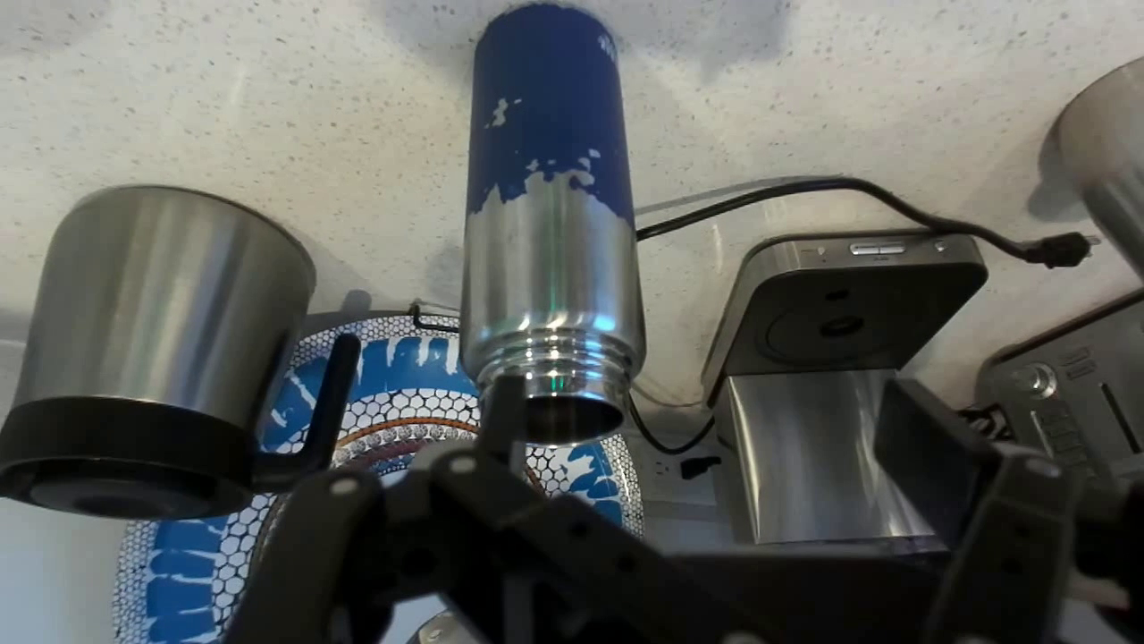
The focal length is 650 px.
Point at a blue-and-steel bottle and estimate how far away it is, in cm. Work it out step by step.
Location: (554, 224)
Endpoints: (465, 229), (633, 217)
Apparent size = sqrt((633 - 465)^2 + (229 - 217)^2) = 168 px
Physical size: about 6.8 cm
Depth = focal length * physical size / apparent size = 650 * 6.8 / 168 = 26.3 cm
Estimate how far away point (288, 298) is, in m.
0.461
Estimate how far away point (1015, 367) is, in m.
0.658
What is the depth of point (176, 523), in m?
0.499
